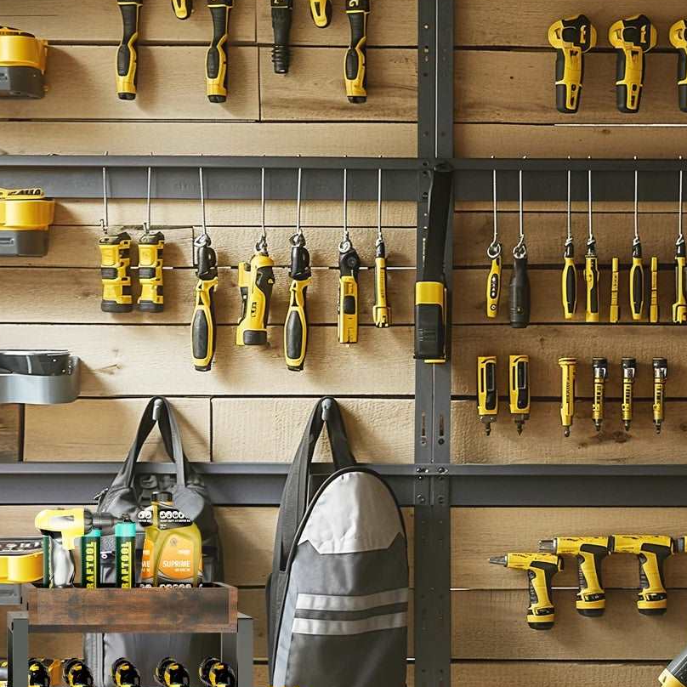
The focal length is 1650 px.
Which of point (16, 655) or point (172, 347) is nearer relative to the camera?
point (16, 655)

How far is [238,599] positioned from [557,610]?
0.99 meters

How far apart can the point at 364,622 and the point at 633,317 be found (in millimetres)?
1094

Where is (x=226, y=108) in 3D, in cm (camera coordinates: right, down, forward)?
(-32, -64, 457)

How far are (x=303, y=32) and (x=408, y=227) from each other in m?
0.60

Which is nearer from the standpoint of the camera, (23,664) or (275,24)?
(23,664)

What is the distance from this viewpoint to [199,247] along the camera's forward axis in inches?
177

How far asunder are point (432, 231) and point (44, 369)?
1.07 metres

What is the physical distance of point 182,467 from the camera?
4.44 meters

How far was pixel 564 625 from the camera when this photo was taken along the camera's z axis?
450cm

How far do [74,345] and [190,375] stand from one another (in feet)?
1.07

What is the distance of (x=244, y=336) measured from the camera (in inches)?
175

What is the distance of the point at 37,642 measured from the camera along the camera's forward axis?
454 centimetres

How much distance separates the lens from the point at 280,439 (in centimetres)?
453

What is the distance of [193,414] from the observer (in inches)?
179

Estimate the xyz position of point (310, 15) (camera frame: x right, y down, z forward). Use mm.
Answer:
(-87, -890, 4551)

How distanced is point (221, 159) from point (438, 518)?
1135 mm

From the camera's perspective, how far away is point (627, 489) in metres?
4.48

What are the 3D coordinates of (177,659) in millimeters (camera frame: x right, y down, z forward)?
(-429, 816, 4252)

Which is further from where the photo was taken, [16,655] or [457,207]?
[457,207]

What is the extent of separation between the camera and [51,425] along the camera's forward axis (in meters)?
4.58
